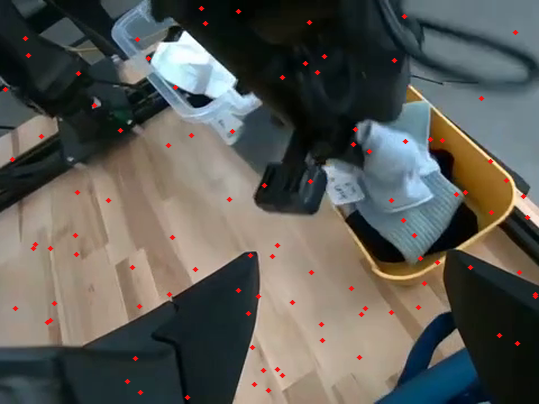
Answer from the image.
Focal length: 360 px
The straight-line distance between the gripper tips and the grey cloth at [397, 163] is 233 millimeters.
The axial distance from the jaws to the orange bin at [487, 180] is 230 millimeters.
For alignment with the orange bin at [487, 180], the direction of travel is right.
